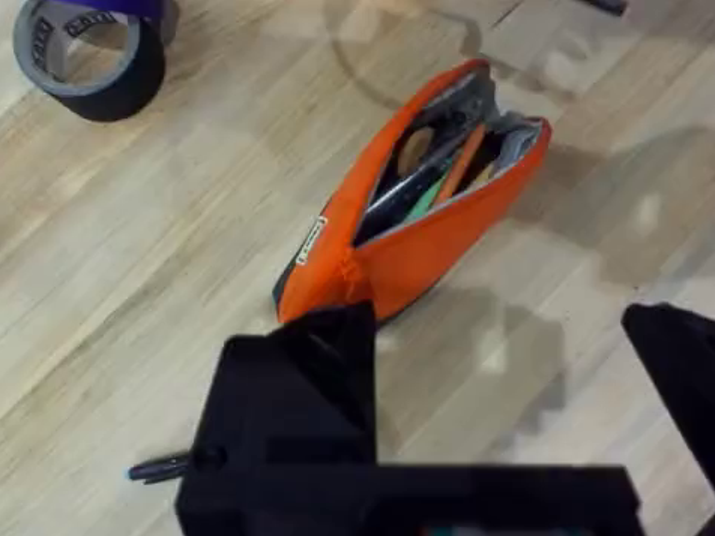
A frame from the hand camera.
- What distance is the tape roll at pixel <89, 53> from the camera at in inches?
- 17.9in
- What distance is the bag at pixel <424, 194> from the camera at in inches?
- 15.7in
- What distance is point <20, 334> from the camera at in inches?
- 16.9in
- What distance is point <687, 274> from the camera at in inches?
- 16.3in
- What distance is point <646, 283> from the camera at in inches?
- 16.3in
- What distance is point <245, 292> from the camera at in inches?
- 16.8in
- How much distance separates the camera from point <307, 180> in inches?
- 17.1in
